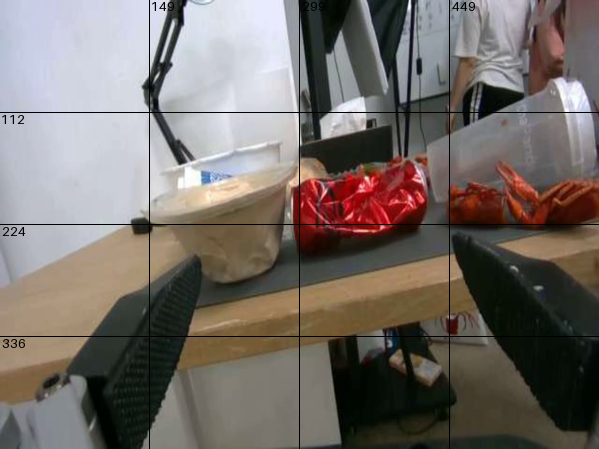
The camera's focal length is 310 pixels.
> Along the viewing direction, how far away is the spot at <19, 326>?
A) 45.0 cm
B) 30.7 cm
B)
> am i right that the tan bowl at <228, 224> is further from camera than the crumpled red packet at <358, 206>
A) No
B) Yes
A)
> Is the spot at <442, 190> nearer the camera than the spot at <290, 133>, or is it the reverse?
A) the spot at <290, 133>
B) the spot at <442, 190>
B)
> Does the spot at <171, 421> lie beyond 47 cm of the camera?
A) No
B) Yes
B)
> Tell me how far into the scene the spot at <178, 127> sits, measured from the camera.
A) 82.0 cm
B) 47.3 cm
A)
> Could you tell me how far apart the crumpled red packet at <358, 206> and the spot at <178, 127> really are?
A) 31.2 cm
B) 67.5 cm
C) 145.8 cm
B)
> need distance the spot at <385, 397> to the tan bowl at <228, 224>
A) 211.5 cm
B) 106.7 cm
B)
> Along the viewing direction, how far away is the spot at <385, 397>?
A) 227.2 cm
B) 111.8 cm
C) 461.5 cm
B)
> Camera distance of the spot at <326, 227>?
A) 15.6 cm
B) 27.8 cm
B)
